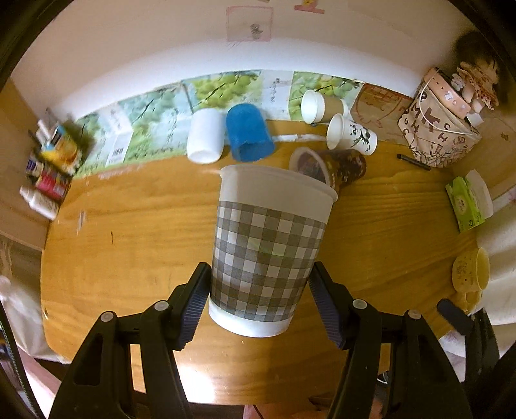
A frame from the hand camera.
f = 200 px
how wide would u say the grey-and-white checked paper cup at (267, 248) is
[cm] 5.2
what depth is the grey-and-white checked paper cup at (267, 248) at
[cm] 8.6
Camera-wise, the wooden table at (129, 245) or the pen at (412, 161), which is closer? wooden table
